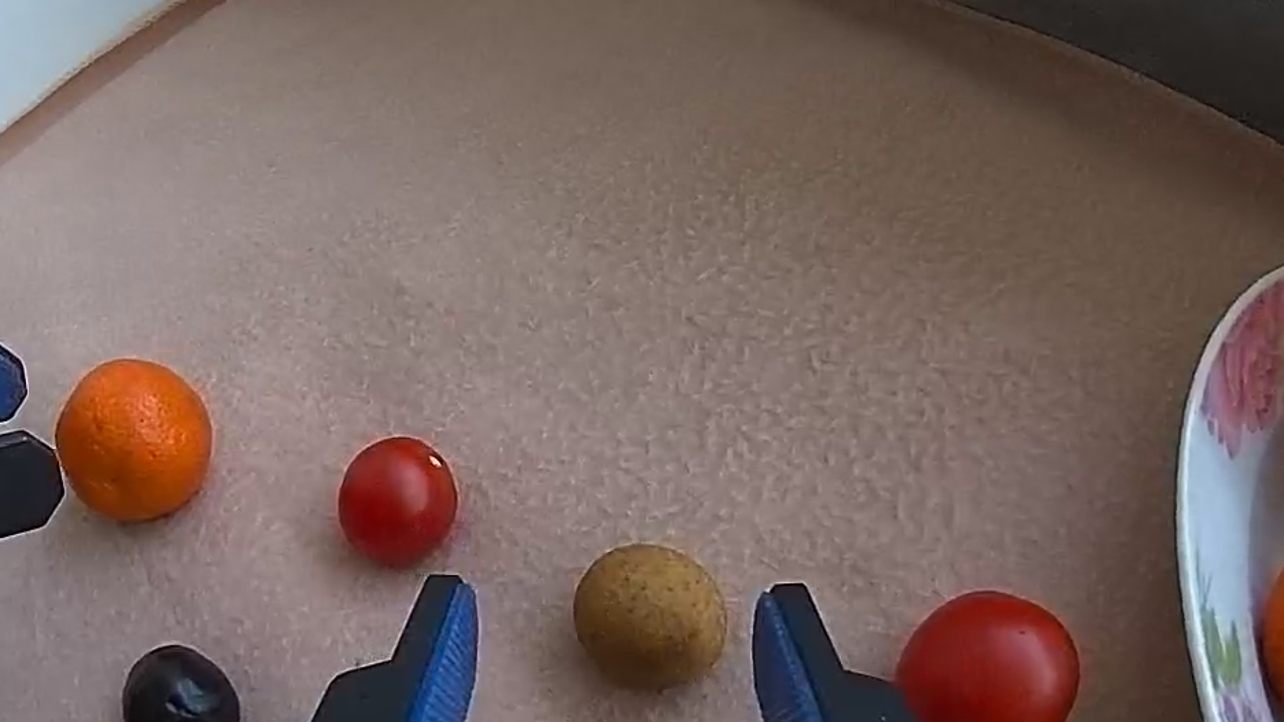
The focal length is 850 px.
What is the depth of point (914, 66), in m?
0.24
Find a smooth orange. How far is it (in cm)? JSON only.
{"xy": [131, 435], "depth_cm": 15.9}
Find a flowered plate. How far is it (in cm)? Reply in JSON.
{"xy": [1258, 492], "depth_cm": 13.4}
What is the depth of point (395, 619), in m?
0.16
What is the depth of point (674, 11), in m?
0.27
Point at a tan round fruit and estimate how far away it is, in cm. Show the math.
Pixel: (649, 610)
Edge pixels: (574, 616), (726, 616)
Apparent size = 726 - 574 = 152 px
Physical size ≈ 2.6 cm
Depth = focal length × physical size / apparent size = 850 × 2.6 / 152 = 14.5 cm
